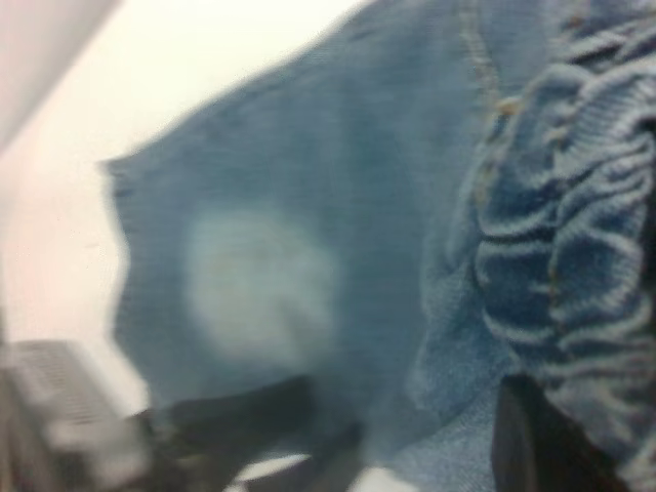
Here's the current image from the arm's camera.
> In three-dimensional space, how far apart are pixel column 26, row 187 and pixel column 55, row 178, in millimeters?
They're about 123 millimeters apart.
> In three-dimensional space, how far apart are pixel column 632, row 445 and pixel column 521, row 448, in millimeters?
They're about 20 millimeters apart.
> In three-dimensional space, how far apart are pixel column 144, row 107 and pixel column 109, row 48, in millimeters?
They're about 95 millimeters apart.
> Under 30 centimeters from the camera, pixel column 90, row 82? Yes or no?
No.
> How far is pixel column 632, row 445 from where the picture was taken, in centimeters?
About 10.4 centimeters from the camera.
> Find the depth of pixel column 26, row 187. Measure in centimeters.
80.1 centimeters or so.
